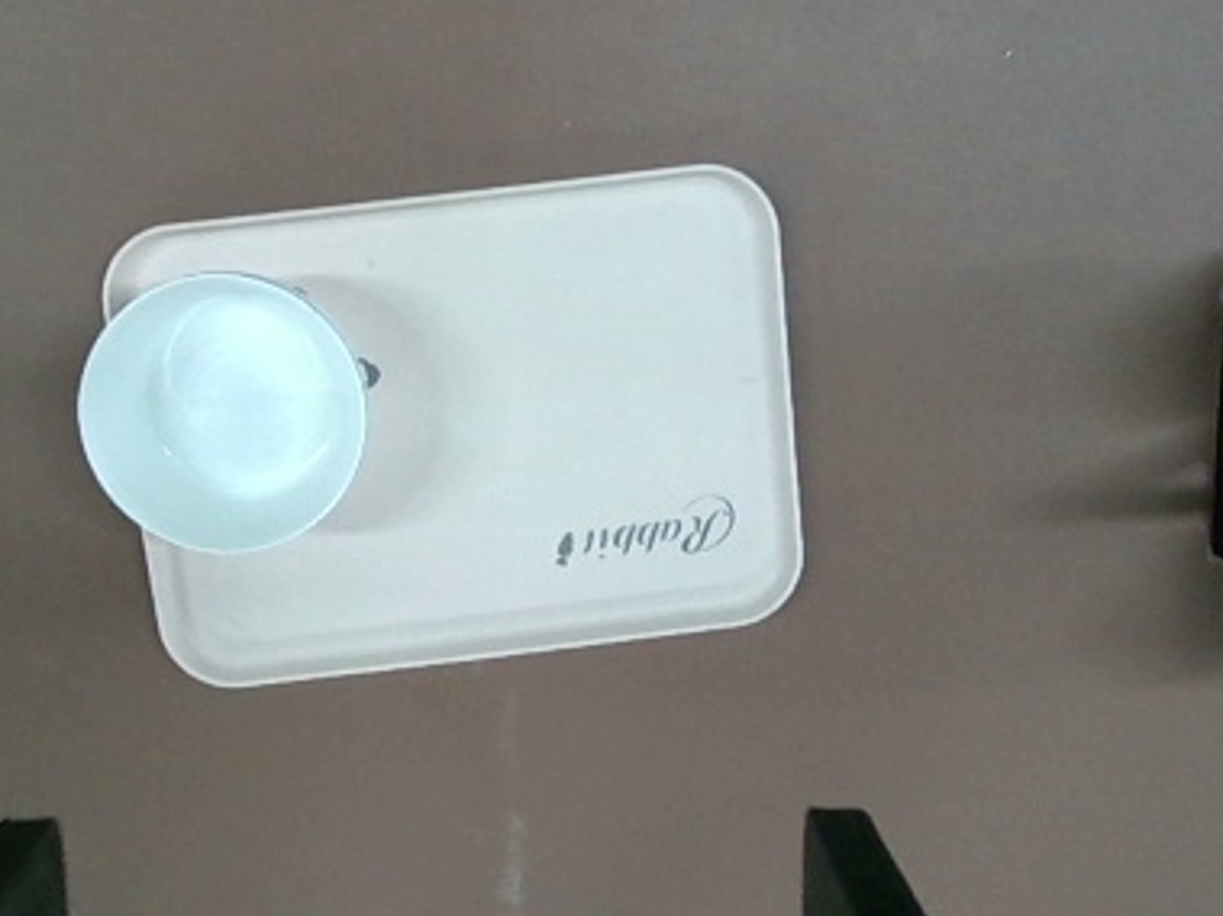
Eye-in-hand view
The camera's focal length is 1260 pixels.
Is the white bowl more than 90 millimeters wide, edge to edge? Yep
